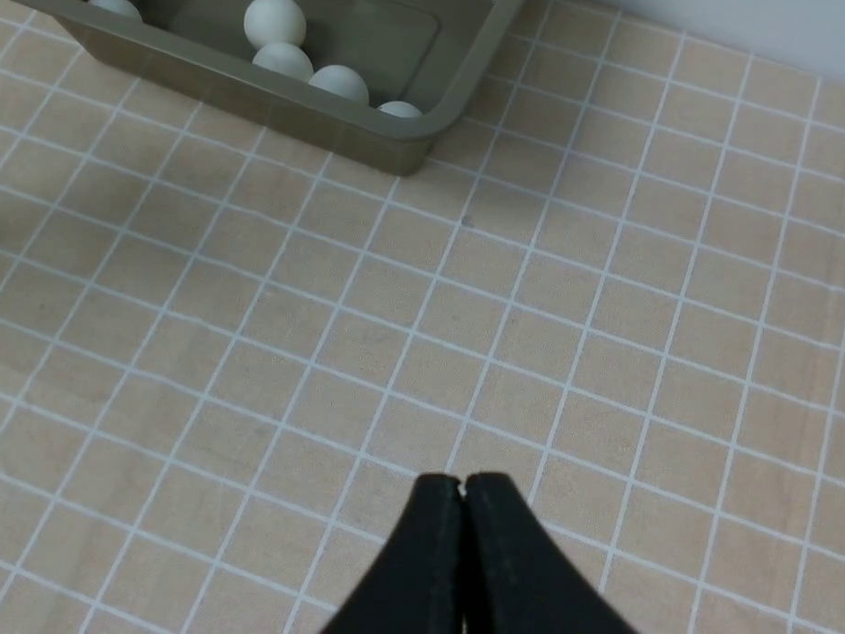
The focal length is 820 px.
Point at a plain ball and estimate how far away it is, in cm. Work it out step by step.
Location: (273, 16)
Endpoints: (243, 23), (304, 18)
Apparent size = sqrt((304 - 243)**2 + (23 - 18)**2) = 61 px
True size ~ 4.0 cm
Distance from the camera = focal length * true size / apparent size = 820 * 4.0 / 61 = 53.8 cm
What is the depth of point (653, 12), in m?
0.586
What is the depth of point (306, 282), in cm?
50.1
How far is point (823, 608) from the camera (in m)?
0.431
